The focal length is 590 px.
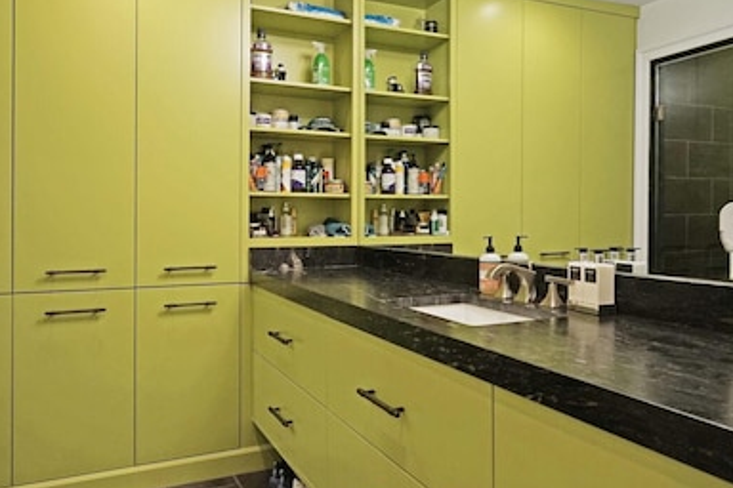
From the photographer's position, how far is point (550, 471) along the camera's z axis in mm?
959

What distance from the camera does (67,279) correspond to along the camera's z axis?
2314mm

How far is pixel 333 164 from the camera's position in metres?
2.88

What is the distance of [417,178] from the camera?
2.66m

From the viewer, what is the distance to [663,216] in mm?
1522

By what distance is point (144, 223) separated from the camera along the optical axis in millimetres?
2411

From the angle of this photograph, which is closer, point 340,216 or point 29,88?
point 29,88

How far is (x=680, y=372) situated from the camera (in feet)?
3.16

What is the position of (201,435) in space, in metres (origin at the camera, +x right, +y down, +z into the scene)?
(-0.70, 0.80, 2.56)

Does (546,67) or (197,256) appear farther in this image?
(197,256)

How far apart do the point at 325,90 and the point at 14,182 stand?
133 cm

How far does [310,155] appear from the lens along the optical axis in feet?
9.43

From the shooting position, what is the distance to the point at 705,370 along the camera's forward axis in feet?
3.21

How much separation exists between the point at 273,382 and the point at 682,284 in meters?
1.49

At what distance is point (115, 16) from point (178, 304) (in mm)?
1185

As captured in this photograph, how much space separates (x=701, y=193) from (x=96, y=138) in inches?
82.2

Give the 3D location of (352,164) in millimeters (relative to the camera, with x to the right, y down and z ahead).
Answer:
(-66, -374, 2764)

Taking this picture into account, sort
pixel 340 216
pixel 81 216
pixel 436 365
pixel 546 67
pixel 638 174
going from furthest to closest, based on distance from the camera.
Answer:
pixel 340 216 → pixel 81 216 → pixel 546 67 → pixel 638 174 → pixel 436 365

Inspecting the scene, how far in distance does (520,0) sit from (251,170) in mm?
1324

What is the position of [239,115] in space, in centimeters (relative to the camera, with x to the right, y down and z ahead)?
(-55, -56, 255)

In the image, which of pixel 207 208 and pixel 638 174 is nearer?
pixel 638 174

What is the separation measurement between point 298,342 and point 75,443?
105 cm

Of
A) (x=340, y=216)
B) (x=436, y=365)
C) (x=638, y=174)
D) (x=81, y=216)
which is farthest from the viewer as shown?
(x=340, y=216)
